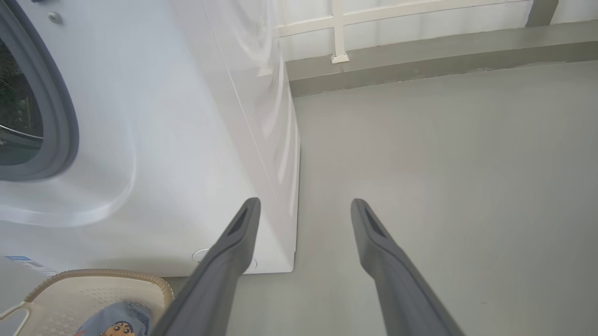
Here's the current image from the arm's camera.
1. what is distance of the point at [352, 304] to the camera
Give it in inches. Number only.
15.8
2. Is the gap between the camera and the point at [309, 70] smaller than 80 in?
Yes
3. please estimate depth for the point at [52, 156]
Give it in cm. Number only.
26.0
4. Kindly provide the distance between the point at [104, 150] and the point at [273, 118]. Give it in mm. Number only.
230
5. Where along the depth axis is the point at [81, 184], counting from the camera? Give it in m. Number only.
0.295
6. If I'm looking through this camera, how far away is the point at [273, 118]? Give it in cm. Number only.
38.1
